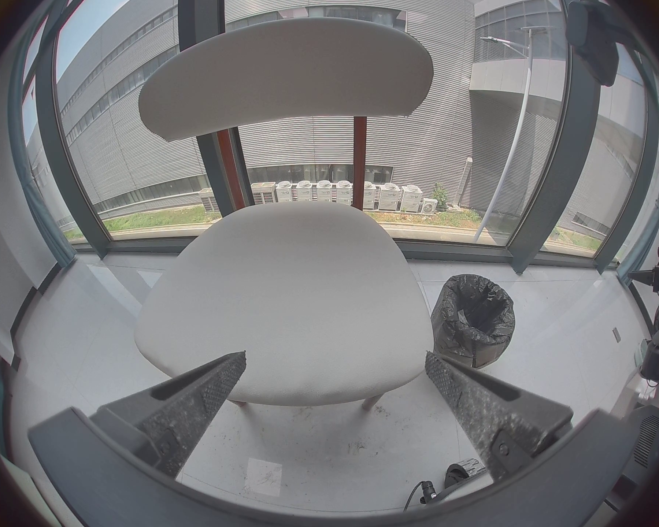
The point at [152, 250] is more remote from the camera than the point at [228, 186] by 13 inches.
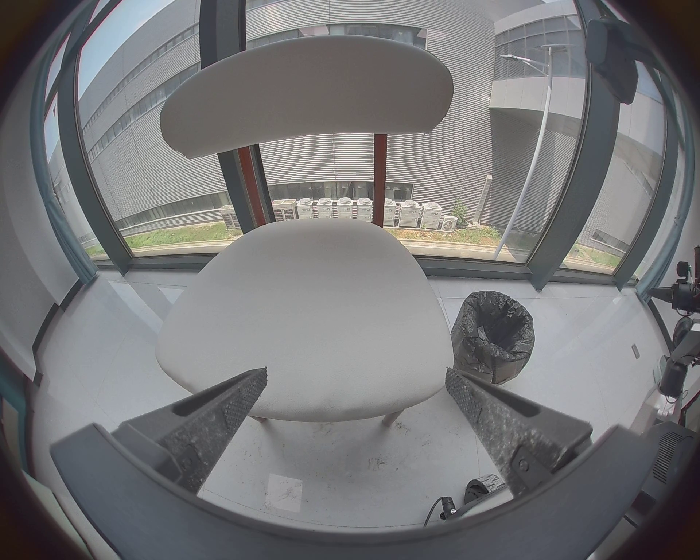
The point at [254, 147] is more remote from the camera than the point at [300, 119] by 14 inches.
